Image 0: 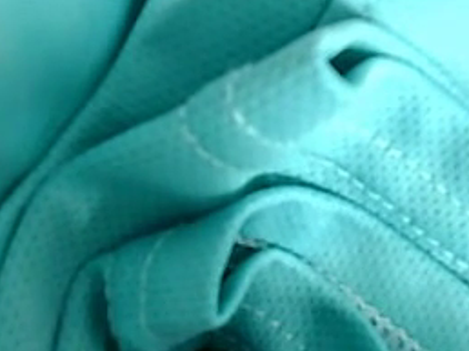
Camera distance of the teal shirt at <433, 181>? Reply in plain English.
The teal shirt at <433, 181> appears at a camera distance of 12.0 centimetres.

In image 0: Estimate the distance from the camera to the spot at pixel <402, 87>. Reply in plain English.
The camera sees the spot at pixel <402, 87> at a depth of 11.4 centimetres.

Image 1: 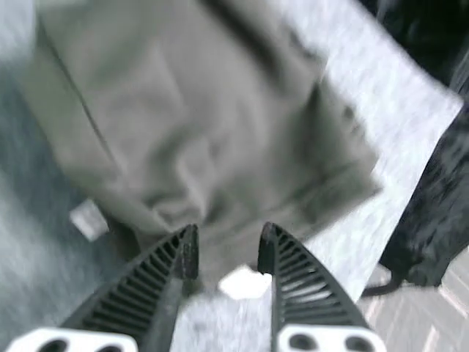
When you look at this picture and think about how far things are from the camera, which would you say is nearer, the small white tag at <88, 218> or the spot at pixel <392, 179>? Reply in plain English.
Comparing how far the small white tag at <88, 218> and the spot at pixel <392, 179> are from the camera, the nearer is the small white tag at <88, 218>.

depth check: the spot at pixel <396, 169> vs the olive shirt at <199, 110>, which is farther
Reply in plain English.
Depth comparison of the spot at pixel <396, 169> and the olive shirt at <199, 110>: the farther is the spot at pixel <396, 169>.

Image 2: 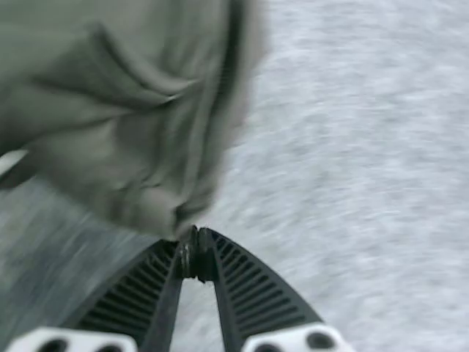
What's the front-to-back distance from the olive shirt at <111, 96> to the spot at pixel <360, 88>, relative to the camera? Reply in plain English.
The spot at pixel <360, 88> is more remote from the camera than the olive shirt at <111, 96> by 3.8 centimetres.

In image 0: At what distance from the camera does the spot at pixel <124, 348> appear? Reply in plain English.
The spot at pixel <124, 348> appears at a camera distance of 11.9 centimetres.

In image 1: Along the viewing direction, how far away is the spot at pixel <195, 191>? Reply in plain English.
The range from the camera to the spot at pixel <195, 191> is 18.6 centimetres.

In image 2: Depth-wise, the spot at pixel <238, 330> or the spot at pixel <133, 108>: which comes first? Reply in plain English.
Between the spot at pixel <238, 330> and the spot at pixel <133, 108>, the one that comes first in depth is the spot at pixel <238, 330>.

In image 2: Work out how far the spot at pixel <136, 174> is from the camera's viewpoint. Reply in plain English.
The camera sees the spot at pixel <136, 174> at a depth of 14.3 centimetres.

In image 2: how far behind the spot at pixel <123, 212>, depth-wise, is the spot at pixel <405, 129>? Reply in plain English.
Behind the spot at pixel <123, 212>, at a greater camera distance, sits the spot at pixel <405, 129>, by 3.2 centimetres.

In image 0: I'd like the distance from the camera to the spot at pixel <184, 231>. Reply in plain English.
The estimated depth of the spot at pixel <184, 231> from the camera is 11.4 centimetres.

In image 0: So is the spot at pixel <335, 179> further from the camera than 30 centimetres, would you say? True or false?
False

